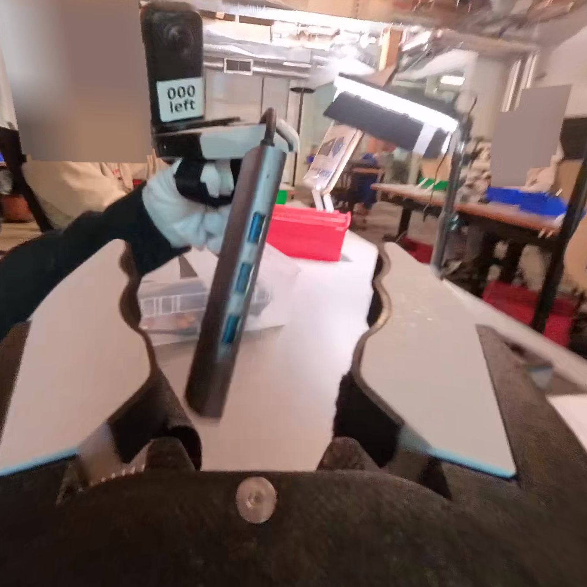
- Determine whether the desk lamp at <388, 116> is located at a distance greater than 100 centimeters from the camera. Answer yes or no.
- No.
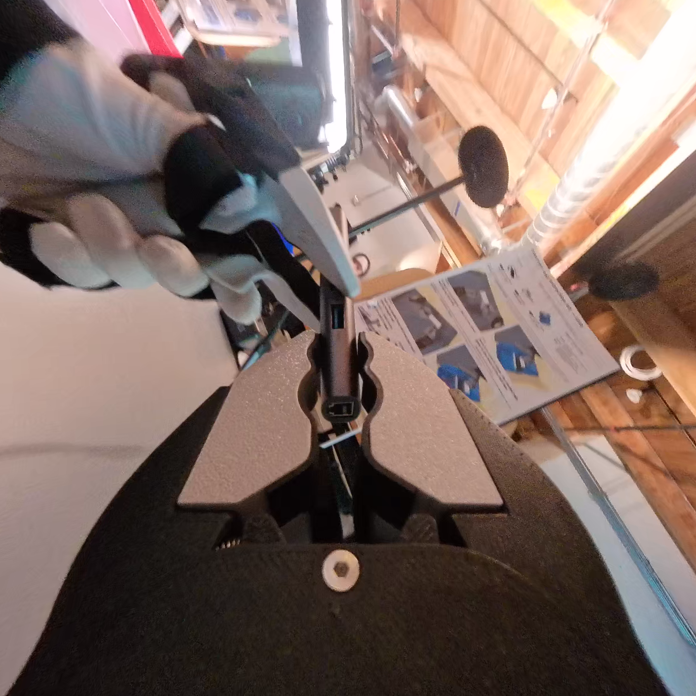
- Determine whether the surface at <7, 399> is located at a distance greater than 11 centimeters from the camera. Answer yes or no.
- Yes.
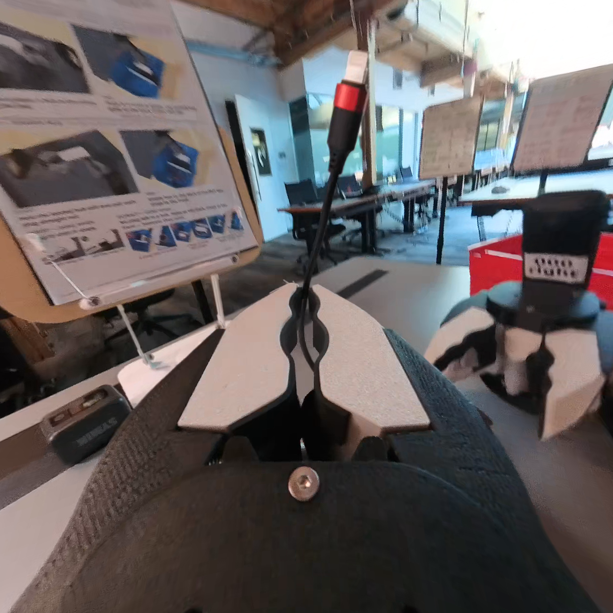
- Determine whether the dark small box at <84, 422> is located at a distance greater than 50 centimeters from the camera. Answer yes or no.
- No.
